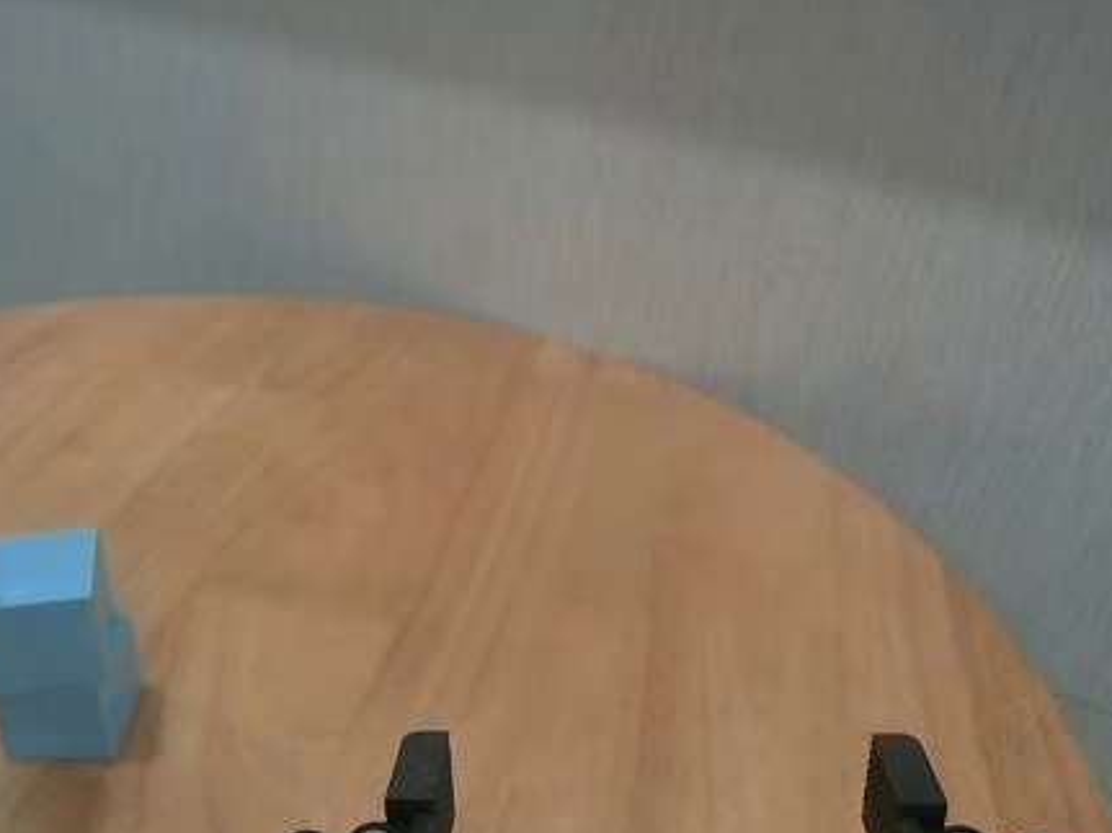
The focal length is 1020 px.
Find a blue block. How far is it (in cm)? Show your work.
Position in the image: (39, 604)
Edges: (30, 535), (46, 687)
Span in pixels = √((46 - 30)² + (687 - 535)²) = 153 px
Actual span ≈ 4.0 cm
Distance = focal length × actual span / span in pixels = 1020 × 4.0 / 153 = 26.7 cm
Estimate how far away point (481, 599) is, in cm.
36.3
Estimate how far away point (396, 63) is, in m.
0.506
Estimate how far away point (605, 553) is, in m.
0.392
